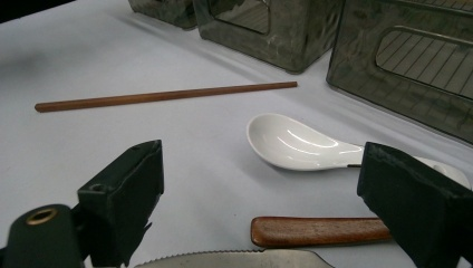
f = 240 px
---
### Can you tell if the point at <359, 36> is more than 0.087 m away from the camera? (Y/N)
Y.

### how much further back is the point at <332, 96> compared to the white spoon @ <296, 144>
0.040 m.

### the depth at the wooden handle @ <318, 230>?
0.128 m.

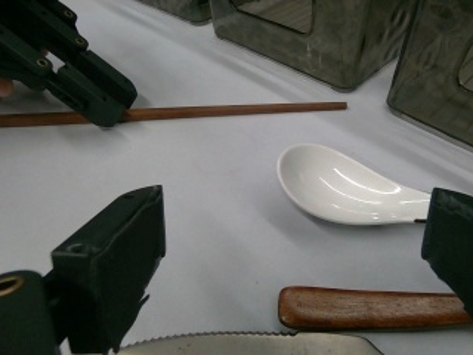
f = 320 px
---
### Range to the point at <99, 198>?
0.182 m.

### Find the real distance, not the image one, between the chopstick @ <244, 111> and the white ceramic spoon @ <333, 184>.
0.086 m.

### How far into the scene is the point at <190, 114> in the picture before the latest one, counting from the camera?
0.211 m.

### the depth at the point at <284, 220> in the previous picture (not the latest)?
0.134 m.

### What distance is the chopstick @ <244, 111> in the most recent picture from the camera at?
0.215 m.

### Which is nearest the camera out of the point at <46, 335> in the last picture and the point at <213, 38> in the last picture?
The point at <46, 335> in the last picture.

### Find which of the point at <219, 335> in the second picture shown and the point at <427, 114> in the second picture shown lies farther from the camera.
The point at <427, 114> in the second picture shown.

